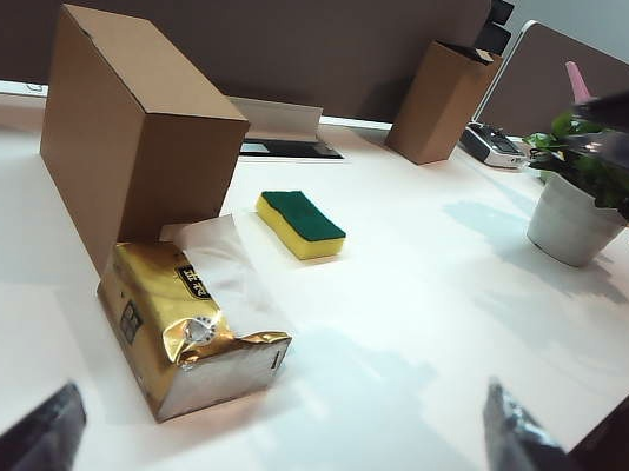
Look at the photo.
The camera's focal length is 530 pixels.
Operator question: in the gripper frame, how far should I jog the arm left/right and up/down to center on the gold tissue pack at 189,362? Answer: left: 0.091 m / down: 0.200 m
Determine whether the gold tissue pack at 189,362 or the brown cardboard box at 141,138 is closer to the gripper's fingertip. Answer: the gold tissue pack
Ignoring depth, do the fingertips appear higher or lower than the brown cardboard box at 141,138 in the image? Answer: lower
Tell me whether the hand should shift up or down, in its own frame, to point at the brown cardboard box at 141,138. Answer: down
